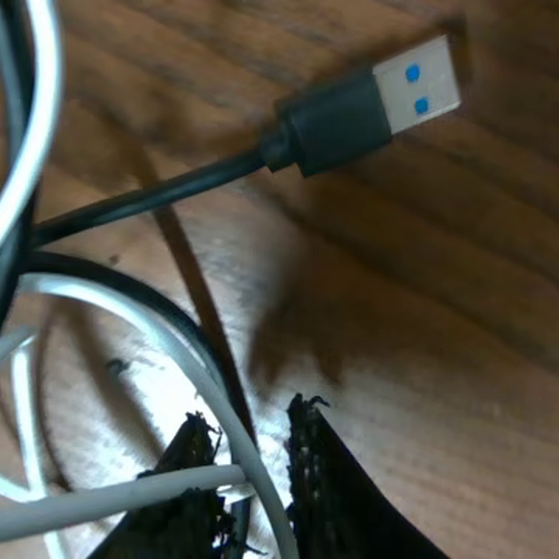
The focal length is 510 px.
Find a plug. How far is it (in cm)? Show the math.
Position in the image: (343, 117)
Edge pixels: (261, 153), (453, 74)
Span in pixels = sqrt((453 - 261)^2 + (153 - 74)^2) = 208 px
Physical span: about 4.0 cm
Depth = focal length * physical span / span in pixels = 510 * 4.0 / 208 = 9.8 cm
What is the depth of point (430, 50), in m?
0.096
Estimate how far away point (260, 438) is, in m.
0.120
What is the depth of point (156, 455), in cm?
12.6
